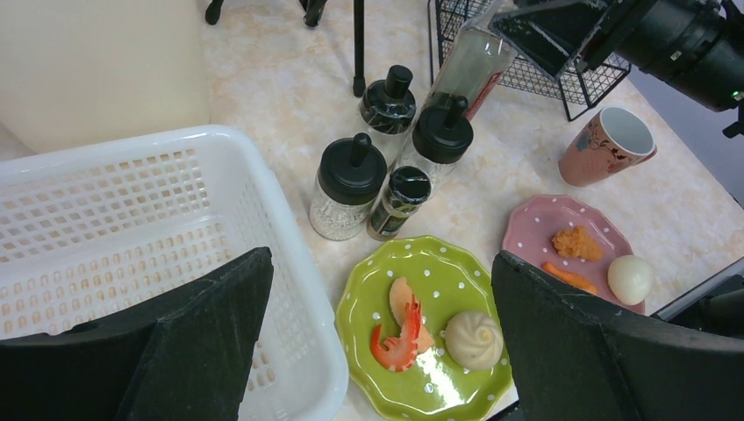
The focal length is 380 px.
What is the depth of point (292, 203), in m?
0.437
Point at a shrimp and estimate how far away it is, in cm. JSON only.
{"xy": [406, 352], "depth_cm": 36.4}
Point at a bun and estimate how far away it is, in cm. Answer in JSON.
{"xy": [474, 338], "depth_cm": 36.8}
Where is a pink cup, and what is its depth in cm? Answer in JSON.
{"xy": [605, 145], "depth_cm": 47.5}
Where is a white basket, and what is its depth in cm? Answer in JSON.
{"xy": [132, 219], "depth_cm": 35.4}
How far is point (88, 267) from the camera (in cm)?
35.0
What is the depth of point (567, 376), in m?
0.089
